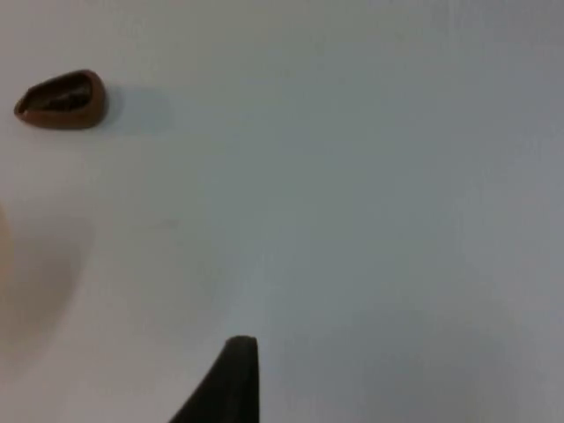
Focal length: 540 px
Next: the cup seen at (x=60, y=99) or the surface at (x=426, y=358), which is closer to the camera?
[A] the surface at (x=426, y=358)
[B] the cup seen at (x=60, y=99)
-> A
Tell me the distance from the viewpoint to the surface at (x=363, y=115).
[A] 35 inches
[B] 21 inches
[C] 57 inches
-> B
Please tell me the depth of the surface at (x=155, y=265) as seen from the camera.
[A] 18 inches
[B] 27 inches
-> A
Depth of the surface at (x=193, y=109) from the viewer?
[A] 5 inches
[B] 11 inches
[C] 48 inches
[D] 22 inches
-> D
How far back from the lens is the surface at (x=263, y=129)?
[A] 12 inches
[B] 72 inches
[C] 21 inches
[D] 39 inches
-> C
